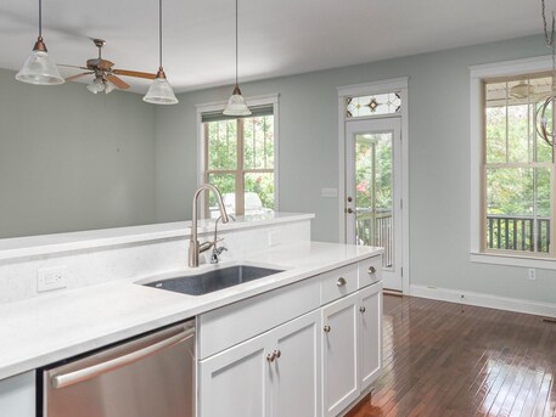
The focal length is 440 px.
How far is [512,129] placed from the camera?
4.58 metres

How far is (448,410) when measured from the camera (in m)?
2.63

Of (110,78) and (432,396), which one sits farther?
(110,78)

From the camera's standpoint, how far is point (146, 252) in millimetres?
2064

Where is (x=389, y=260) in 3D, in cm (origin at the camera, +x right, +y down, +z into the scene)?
(133, 61, 530)

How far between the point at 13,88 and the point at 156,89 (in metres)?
4.28

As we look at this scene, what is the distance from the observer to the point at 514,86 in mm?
4521

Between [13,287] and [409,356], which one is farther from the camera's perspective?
[409,356]

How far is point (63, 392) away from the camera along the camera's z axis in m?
1.20

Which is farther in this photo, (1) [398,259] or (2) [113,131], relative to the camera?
(2) [113,131]

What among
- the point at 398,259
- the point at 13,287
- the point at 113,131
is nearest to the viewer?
the point at 13,287

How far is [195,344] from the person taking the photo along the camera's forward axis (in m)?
1.58

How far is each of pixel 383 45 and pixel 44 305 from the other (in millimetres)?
4201

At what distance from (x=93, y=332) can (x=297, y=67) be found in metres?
4.86

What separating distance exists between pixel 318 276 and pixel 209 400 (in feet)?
2.63

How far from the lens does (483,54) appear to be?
4548 mm

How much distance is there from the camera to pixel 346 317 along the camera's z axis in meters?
2.42

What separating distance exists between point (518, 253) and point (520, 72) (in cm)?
185

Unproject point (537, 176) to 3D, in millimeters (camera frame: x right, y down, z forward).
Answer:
(2643, -327, 4482)

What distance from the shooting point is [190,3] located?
11.4 ft

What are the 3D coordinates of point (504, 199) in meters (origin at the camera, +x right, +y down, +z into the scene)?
(2.40, -0.10, 4.67)

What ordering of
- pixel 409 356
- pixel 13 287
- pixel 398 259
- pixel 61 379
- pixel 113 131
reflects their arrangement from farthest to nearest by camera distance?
pixel 113 131, pixel 398 259, pixel 409 356, pixel 13 287, pixel 61 379

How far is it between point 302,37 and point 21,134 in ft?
12.9
